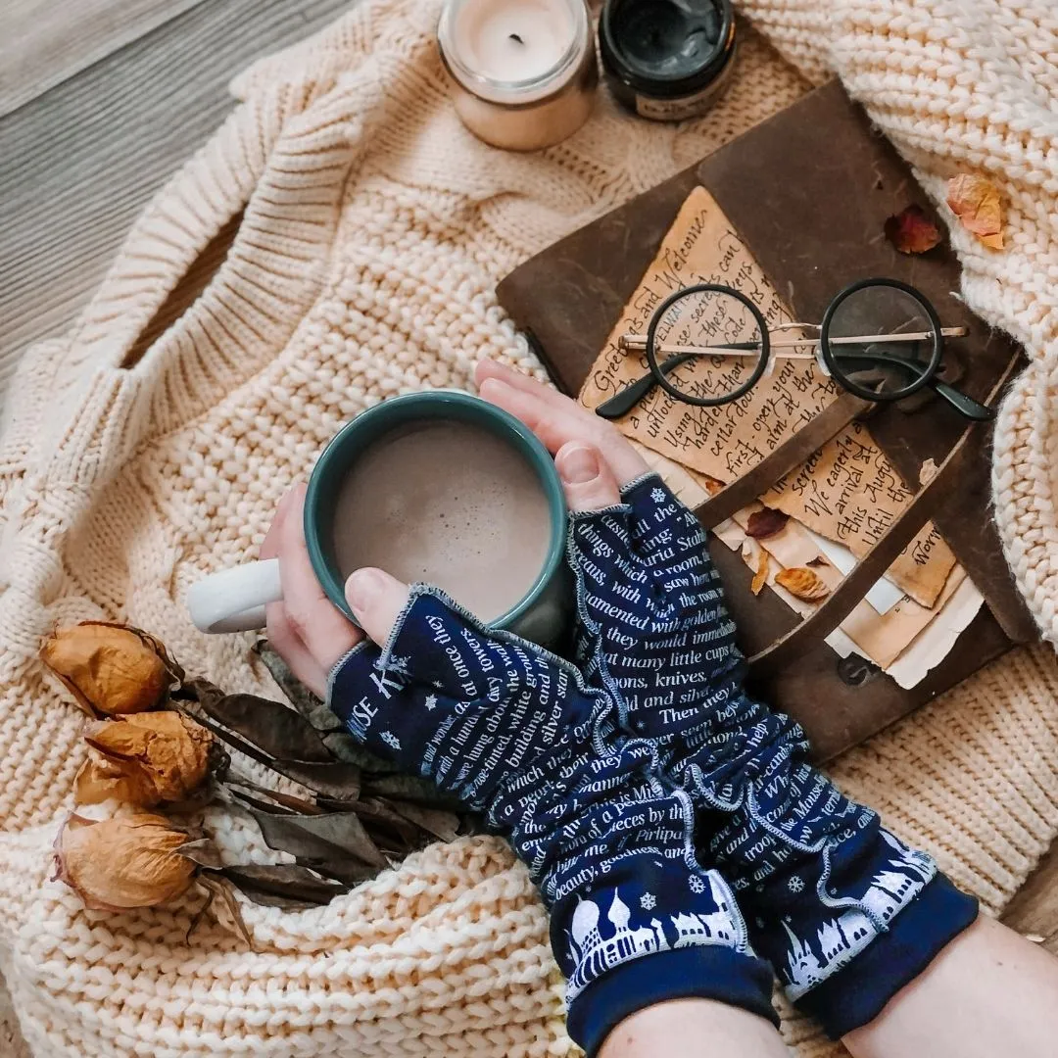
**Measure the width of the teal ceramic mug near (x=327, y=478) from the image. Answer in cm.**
approximately 8.9 cm

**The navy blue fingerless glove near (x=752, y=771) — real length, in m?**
approximately 0.211 m

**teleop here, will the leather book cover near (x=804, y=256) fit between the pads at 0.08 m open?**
no

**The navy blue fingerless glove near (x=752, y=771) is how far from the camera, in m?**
approximately 0.623 m

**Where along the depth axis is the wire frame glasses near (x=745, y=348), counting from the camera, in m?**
approximately 0.657 m

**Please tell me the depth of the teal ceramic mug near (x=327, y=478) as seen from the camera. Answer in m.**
approximately 0.594 m

